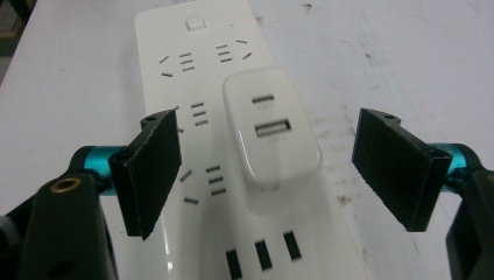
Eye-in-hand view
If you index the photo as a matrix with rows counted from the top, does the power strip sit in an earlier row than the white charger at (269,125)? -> no
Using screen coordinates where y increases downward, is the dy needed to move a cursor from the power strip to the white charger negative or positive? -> negative
